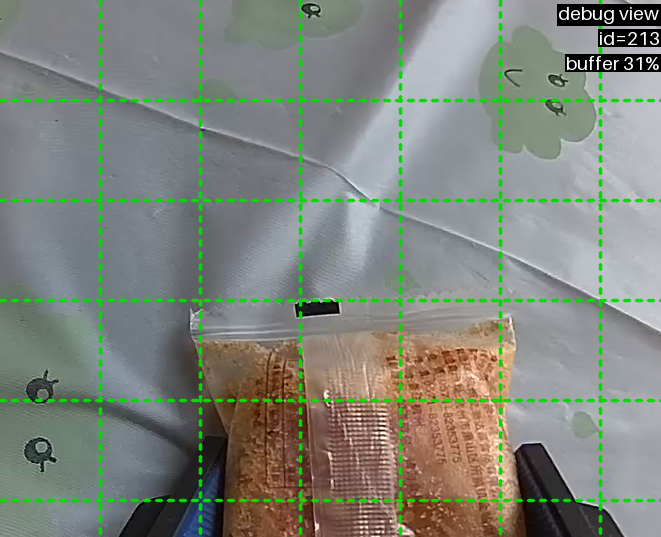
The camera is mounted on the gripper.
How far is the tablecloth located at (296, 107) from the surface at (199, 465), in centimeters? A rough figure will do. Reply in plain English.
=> ~11 centimeters
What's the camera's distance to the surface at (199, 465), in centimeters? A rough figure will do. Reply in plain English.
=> Around 10 centimeters.
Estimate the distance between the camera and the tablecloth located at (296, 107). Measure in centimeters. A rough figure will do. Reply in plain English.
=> Roughly 16 centimeters.
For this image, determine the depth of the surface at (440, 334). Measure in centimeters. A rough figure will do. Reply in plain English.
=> Roughly 11 centimeters from the viewpoint.
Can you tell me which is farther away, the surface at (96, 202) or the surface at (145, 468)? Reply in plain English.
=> The surface at (96, 202).
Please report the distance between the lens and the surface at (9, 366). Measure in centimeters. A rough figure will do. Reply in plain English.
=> It's 12 centimeters away.
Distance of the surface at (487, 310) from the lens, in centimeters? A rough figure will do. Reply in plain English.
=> Roughly 12 centimeters from the viewpoint.
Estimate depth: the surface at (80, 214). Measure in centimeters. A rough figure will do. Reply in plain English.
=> 14 centimeters from the camera.
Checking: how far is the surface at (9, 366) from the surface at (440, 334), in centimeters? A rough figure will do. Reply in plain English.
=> Close to 10 centimeters.
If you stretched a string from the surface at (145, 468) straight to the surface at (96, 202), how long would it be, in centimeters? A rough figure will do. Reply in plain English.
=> Roughly 7 centimeters in a straight line.
